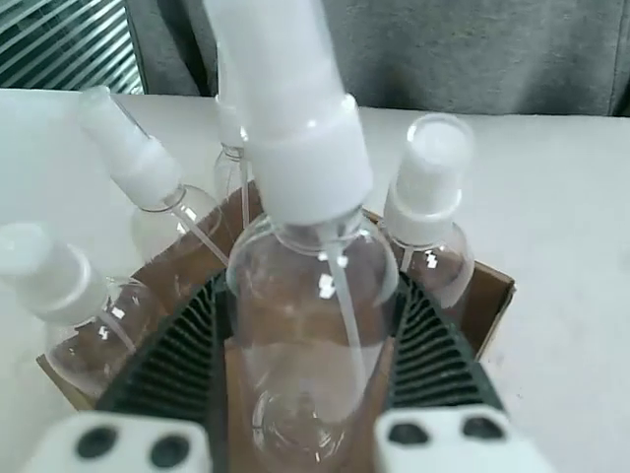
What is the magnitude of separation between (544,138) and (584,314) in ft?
0.506

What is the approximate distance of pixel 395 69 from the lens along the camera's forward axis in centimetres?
37.4

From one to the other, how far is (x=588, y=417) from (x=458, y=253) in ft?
0.377

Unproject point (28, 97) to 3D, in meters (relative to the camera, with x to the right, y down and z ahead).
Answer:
(-0.333, -0.158, 0.528)

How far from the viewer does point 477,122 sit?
365 mm

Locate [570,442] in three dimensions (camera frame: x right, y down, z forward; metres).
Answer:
(0.116, 0.095, 0.199)

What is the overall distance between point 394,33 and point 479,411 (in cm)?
33.2

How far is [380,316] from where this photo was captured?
119mm

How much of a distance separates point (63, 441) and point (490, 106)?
374 mm

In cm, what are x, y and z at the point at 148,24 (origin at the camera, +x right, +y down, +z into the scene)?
(-15.7, -20.1, 43.6)

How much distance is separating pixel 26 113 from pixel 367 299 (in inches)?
20.85

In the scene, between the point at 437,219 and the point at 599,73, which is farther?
the point at 599,73

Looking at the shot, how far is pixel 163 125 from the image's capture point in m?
0.443

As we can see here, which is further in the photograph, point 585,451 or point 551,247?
point 551,247

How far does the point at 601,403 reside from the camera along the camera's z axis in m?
0.208

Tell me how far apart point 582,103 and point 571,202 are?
12.5 centimetres

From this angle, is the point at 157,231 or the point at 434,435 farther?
the point at 157,231

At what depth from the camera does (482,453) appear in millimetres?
69

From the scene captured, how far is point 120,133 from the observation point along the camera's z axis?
15.6 centimetres

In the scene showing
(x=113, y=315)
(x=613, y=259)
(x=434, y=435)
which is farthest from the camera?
(x=613, y=259)

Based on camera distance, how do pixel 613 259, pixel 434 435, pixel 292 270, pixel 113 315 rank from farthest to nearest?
pixel 613 259 > pixel 113 315 > pixel 292 270 > pixel 434 435

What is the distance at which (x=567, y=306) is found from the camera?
0.800ft

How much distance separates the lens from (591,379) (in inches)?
8.50
